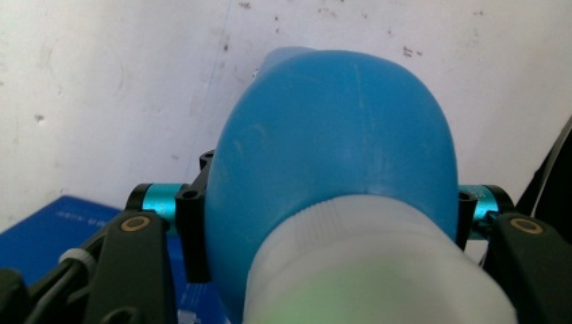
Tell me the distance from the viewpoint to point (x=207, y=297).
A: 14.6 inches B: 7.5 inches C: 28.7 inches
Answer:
B
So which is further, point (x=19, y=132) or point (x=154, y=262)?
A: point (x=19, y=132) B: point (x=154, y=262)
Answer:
A
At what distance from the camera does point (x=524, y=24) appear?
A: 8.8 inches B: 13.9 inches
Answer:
A
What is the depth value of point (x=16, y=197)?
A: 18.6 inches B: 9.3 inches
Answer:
B
